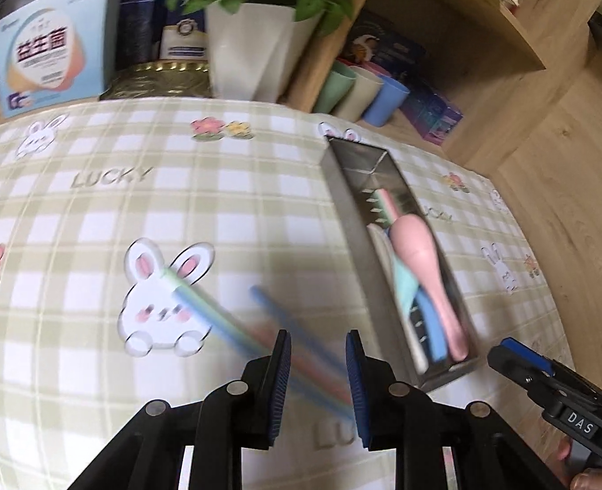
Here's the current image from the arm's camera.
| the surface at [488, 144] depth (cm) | 49.9 |
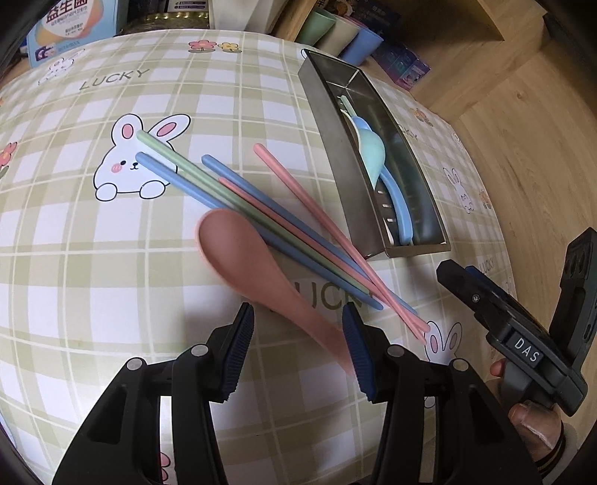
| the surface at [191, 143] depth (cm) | 15.7 |
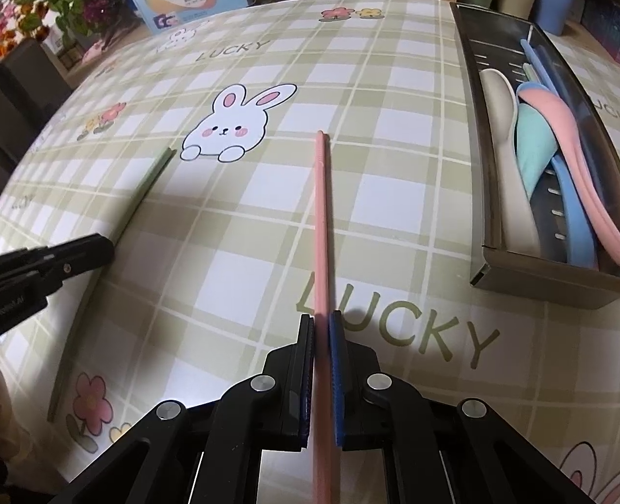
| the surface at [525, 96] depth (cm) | 13.7 |
